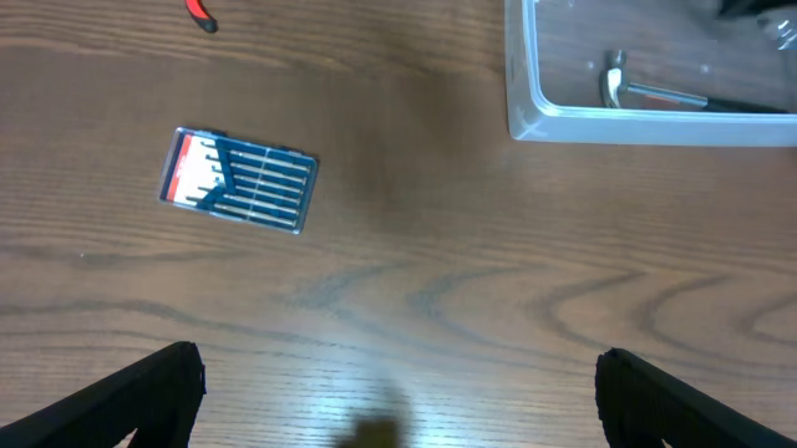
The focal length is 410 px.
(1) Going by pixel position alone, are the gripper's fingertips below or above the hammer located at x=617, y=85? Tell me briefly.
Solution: The gripper's fingertips appear below the hammer located at x=617, y=85 in the image.
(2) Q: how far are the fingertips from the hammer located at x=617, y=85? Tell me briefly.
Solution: roughly 40.0cm
